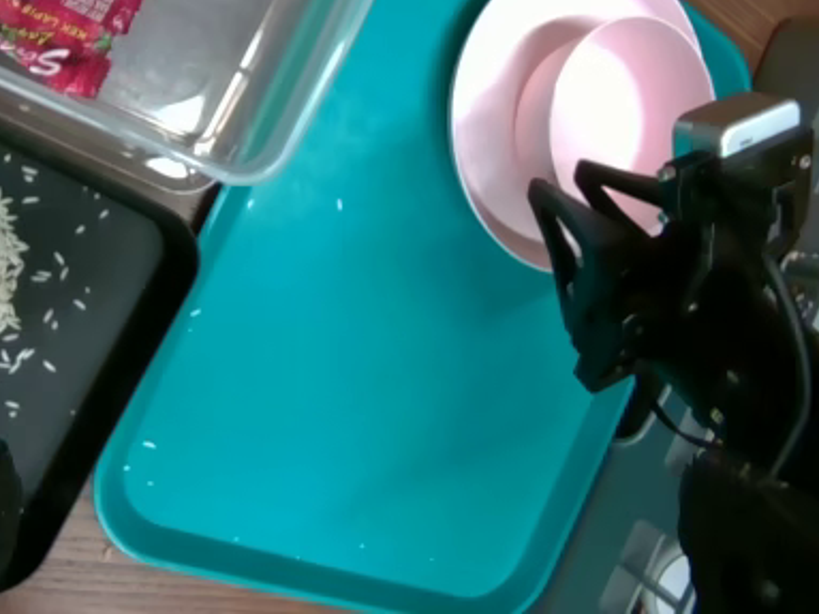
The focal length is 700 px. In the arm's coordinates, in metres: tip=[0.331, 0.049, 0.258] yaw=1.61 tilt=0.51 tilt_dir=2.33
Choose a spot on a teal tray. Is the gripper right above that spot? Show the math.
Teal tray: pixel (353, 461)
Where the gripper would land: (139, 232)
Error right in the picture ≈ 0.115 m
Error up in the picture ≈ -0.137 m
Picture right, in the arm's axes = (cos(yaw), sin(yaw)) = (cos(1.61), sin(1.61)) = (-0.039, 0.999)
Picture up, in the arm's axes = (-sin(yaw), cos(yaw)) = (-0.999, -0.039)
Move = error right × picture right + error up × picture up = 0.115 × (-0.039, 0.999) + (-0.137) × (-0.999, -0.039) = (0.132, 0.120) m
New position = tip + move = (0.331, 0.049) + (0.132, 0.120) = (0.463, 0.169) m
Length of the move = √(0.132² + 0.120²) = 0.178 m
Lined up (within 0.02 m)? 0.178 ≥ 0.02, so no
